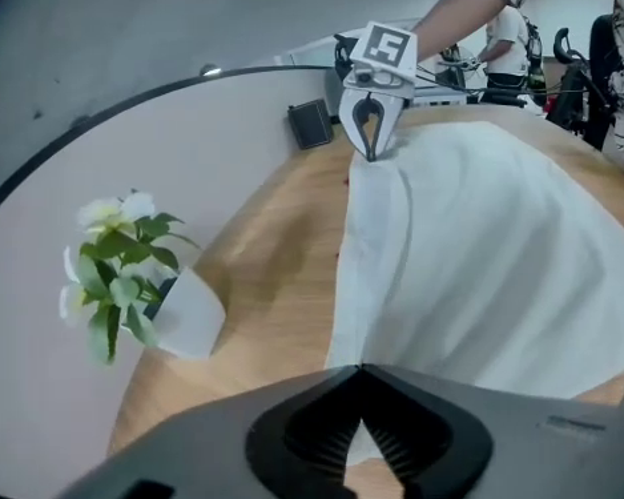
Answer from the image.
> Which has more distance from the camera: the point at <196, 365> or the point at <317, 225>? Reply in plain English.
The point at <317, 225>.
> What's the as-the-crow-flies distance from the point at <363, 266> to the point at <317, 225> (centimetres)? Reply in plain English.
Around 10.3 cm, point to point.
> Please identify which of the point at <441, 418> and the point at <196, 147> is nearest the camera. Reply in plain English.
That's the point at <441, 418>.
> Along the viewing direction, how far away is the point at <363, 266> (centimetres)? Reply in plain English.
Its depth is about 16.4 cm.
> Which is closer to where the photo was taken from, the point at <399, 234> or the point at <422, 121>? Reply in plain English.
The point at <399, 234>.
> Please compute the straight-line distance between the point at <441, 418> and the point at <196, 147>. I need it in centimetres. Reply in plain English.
It's about 40.7 cm.
